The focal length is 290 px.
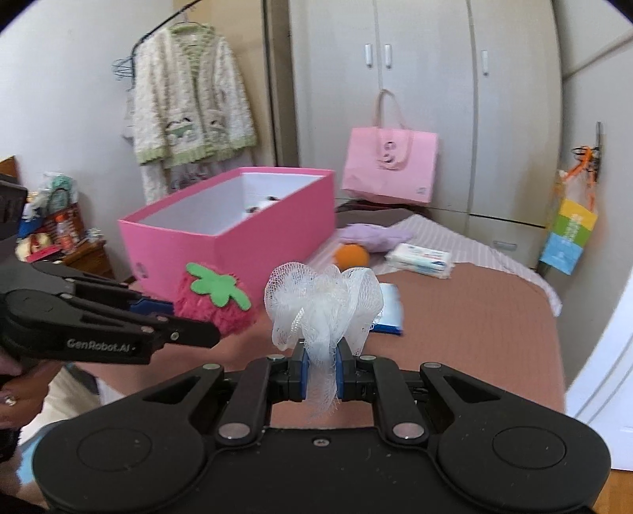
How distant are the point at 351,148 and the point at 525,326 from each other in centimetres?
89.0

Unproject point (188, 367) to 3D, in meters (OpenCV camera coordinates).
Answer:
(-0.130, 0.087, 0.262)

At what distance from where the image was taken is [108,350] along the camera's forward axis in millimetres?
115

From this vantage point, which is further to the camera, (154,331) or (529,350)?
(529,350)

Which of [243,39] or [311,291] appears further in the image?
[243,39]

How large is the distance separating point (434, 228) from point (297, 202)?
31.4cm

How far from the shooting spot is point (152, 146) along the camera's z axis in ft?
2.952

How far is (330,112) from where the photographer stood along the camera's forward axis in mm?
1024

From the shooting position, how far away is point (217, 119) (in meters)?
1.101

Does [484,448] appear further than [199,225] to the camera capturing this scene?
No

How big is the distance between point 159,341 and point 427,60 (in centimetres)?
113.5

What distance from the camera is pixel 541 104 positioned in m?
0.685

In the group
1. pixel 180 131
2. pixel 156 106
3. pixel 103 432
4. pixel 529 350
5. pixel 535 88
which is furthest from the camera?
pixel 180 131

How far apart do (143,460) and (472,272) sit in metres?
0.437

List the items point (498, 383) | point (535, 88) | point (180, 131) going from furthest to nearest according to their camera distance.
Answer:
point (180, 131) → point (535, 88) → point (498, 383)

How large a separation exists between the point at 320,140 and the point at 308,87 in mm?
232

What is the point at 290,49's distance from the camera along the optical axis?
3.627ft

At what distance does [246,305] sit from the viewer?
8.30 inches

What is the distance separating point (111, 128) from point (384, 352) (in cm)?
176.9

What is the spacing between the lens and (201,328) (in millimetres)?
183

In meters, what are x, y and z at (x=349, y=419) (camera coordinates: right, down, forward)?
(0.022, 0.107, 0.208)

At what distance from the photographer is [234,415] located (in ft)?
0.202

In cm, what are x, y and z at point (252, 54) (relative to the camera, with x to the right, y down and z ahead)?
(-31.8, -106.2, 107.0)
